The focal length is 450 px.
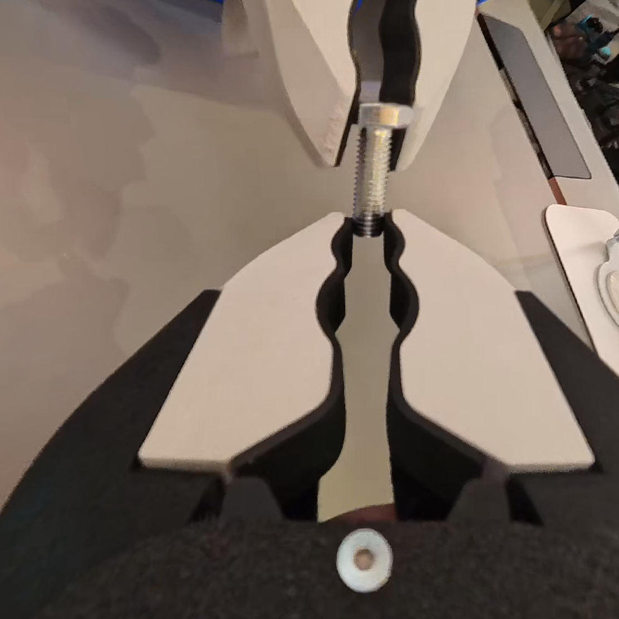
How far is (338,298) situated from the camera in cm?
10.3

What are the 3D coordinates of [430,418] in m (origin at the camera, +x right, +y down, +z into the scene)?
(0.019, 0.016, 0.070)

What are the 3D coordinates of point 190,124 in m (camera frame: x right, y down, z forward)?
(-0.074, -0.121, 0.287)

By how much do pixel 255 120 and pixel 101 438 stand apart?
283 mm

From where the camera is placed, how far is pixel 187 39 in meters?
0.31

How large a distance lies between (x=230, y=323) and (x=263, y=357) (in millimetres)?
12

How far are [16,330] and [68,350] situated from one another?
0.072 feet

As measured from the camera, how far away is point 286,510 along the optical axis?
247mm

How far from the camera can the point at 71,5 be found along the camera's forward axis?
0.27 meters

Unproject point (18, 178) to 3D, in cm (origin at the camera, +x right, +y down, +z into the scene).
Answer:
(-14.1, -6.8, 23.7)

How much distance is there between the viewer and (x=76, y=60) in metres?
0.27

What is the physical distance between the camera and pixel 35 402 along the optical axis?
8.53 inches

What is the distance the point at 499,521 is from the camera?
5.7cm

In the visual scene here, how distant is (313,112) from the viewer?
0.357 feet

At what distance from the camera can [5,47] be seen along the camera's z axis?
25.2 cm
